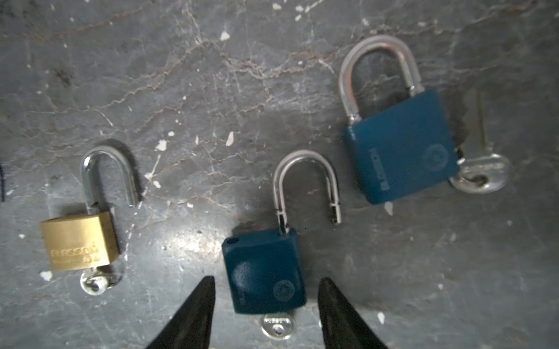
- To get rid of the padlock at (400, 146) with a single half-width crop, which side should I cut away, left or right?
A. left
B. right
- B.
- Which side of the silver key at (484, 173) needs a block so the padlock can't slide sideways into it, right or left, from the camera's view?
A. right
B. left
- B.
